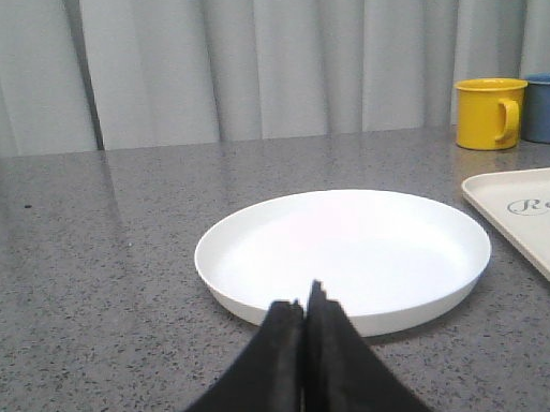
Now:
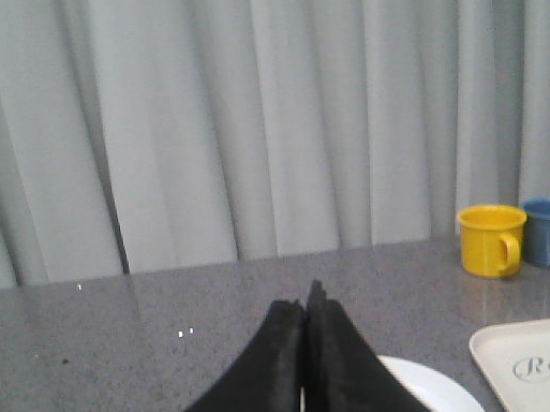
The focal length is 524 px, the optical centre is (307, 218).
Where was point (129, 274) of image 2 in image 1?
[103, 150]
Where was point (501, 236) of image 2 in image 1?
[500, 99]
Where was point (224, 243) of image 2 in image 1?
[206, 121]
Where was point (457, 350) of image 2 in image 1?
[448, 197]
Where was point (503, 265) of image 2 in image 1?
[500, 133]
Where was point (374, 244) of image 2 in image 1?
[365, 130]
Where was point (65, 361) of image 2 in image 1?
[29, 207]
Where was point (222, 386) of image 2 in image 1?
on the gripper
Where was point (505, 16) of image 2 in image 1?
out of view
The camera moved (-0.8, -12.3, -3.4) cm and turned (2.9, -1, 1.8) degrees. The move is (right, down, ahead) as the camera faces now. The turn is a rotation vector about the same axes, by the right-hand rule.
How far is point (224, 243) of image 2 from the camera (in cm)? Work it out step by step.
Match in image 1: (206, 121)
Lens distortion: small
Without the rotation = (206, 121) rotated by (-2.9, 1, -1.8) degrees = (214, 151)
Parallax in y = 151 - 243 = -92 px
Pixels from centre = 151 - 218 = -67 px
Depth = (focal length * move down - pixels from centre * move ahead) / parallax = (524 * (-12.3) - (-67) * (-3.4)) / (-92) = (-6445.2 - 227.8) / (-92) = -6673 / (-92) = 72.5 cm
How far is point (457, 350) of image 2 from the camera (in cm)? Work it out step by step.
Match in image 1: (448, 197)
Lens distortion: small
Without the rotation = (448, 197) rotated by (-2.9, 1, -1.8) degrees = (457, 219)
Parallax in y = 219 - 350 = -131 px
Pixels from centre = 219 - 218 = 1 px
Depth = (focal length * move down - pixels from centre * move ahead) / parallax = (524 * (-12.3) - 1 * (-3.4)) / (-131) = (-6445.2 - (-3.4)) / (-131) = -6441.8 / (-131) = 49.2 cm
